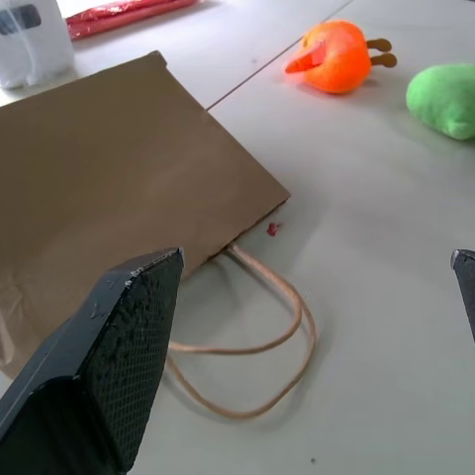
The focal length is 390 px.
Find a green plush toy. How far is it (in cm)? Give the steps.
Pixel: (465, 100)
Endpoints: (468, 64), (468, 139)
Size in the image = 139 - 64 = 75 px
Physical size ≈ 6.9 cm
Depth = focal length * physical size / size in the image = 390 * 6.9 / 75 = 35.9 cm
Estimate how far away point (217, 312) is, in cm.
23.6
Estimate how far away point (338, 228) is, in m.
0.29
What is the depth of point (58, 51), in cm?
38.3
